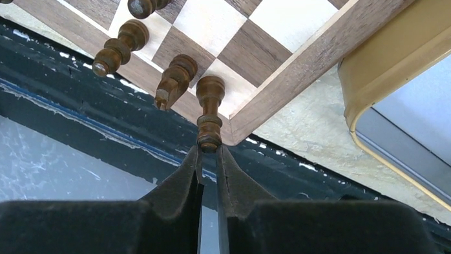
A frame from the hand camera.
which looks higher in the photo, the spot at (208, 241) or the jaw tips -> The jaw tips
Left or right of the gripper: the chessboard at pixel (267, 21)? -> Right
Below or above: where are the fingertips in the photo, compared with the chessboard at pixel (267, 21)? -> Below
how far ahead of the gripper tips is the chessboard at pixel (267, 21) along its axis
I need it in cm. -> Approximately 4.7cm
